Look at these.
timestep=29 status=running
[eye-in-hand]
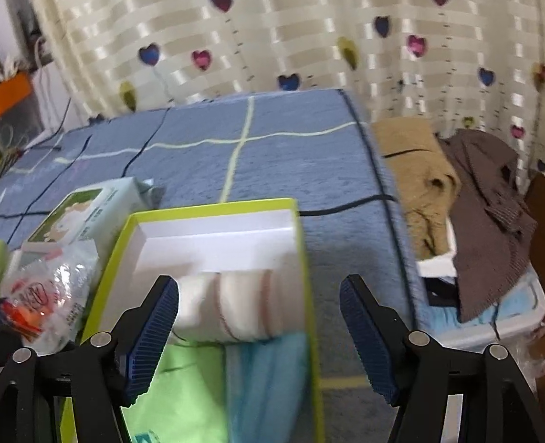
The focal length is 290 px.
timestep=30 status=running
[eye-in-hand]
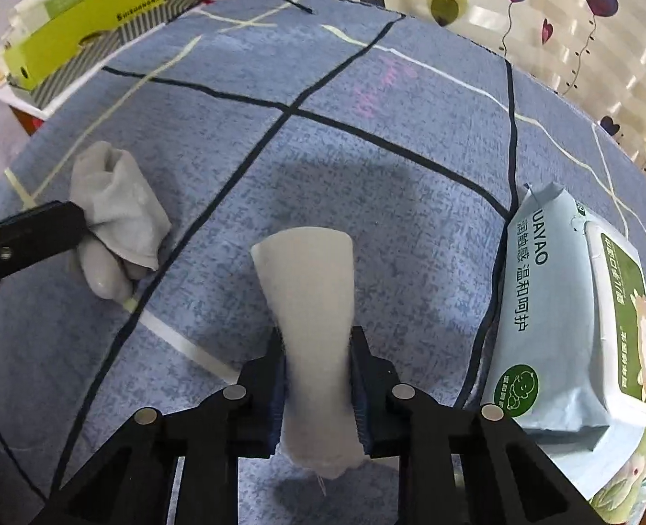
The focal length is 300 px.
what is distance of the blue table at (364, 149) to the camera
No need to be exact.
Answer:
In this image, the depth of the blue table at (364, 149) is roughly 7 in.
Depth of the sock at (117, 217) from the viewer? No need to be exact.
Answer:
From the lens, the sock at (117, 217) is about 4 in away.
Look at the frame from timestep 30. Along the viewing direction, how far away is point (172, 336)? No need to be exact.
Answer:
The image puts point (172, 336) at a depth of 5 in.
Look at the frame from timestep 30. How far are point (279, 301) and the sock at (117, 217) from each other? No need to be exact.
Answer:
Point (279, 301) and the sock at (117, 217) are 3 in apart.
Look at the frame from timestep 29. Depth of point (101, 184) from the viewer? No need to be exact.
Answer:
The distance from the camera to point (101, 184) comes out to 10 in.
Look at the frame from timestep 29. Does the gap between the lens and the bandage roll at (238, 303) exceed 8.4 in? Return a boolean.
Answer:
False
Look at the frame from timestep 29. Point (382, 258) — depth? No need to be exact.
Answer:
Point (382, 258) lies at roughly 9 in from the camera.
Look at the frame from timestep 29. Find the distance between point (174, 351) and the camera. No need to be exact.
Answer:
The distance between the lens and point (174, 351) is 7 in.
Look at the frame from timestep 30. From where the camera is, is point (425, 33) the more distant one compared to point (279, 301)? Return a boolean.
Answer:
True
